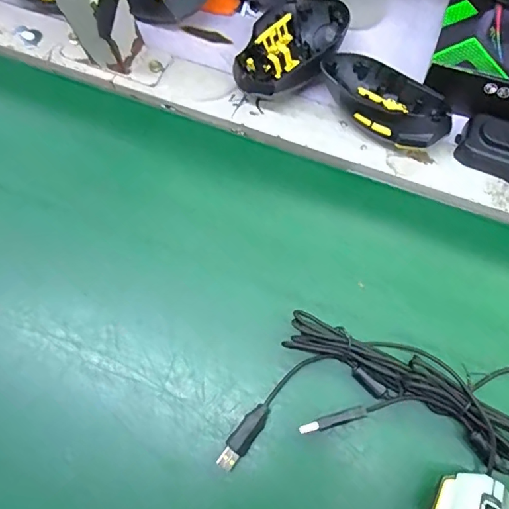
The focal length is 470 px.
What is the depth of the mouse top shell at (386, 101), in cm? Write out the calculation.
Edges: (321, 65), (448, 134)
Physical size ≈ 12.6 cm
Size in the image = √((448 − 321)² + (134 − 65)²) = 145 px
Depth = focal length × physical size / size in the image = 470 × 12.6 / 145 = 40.8 cm
